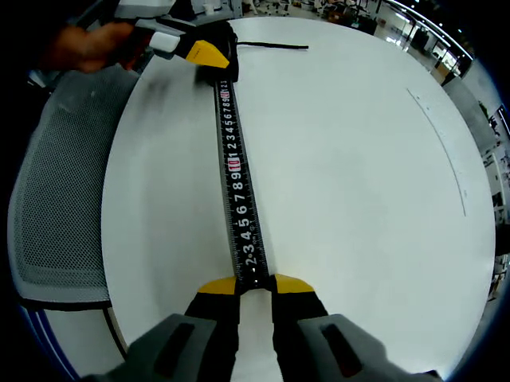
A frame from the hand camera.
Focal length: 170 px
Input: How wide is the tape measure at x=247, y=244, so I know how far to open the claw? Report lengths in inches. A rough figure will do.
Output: 1 inch, roughly.
